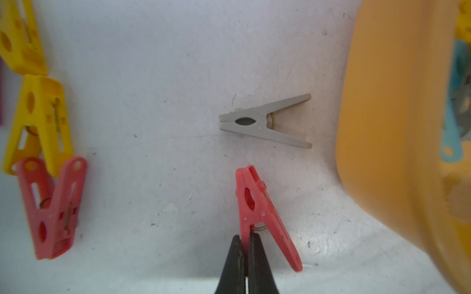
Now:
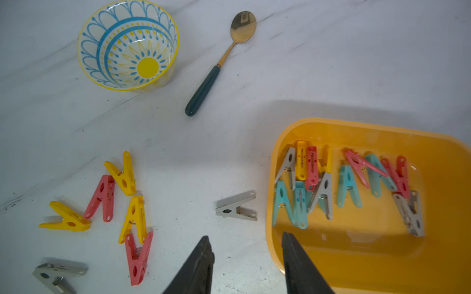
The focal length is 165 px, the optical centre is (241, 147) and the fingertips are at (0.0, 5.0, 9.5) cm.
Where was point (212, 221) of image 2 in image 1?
[212, 146]
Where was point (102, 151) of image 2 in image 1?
out of view
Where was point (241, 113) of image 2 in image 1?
out of view
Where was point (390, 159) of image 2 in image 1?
out of view
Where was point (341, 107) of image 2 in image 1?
out of view
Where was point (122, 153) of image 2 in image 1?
out of view
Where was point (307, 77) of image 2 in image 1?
out of view
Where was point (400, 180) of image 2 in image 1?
out of view
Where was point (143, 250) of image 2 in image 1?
[57, 191]
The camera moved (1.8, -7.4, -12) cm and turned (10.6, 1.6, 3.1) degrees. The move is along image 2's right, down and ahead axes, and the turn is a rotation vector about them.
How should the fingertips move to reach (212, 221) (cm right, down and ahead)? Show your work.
Same point in image 1: (212, 146)
Lens distortion: small, but non-square pixels can throw off triangulation
Estimated depth ~ 22.1 cm
Right of the camera ~ -3.9 cm
Down from the camera ~ 9.3 cm
Offset = (right, down, depth) - fingertips = (-3.9, 9.3, 22.1) - (0.0, 5.0, 9.5) = (-3.9, 4.3, 12.6) cm
If I closed now, would that point be between the fingertips? no
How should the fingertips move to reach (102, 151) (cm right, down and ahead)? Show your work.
Same point in image 1: out of view, so can't triangulate
Estimated depth ~ 23.0 cm
Right of the camera = (x - centre x) * depth / focal length = (102 - 241) * 23.0 / 165 = -19.4 cm
Down from the camera = (y - centre y) * depth / focal length = (151 - 147) * 23.0 / 165 = 0.6 cm
Offset = (right, down, depth) - fingertips = (-19.4, 0.6, 23.0) - (0.0, 5.0, 9.5) = (-19.4, -4.4, 13.5) cm
If I closed now, would that point be between the fingertips? no
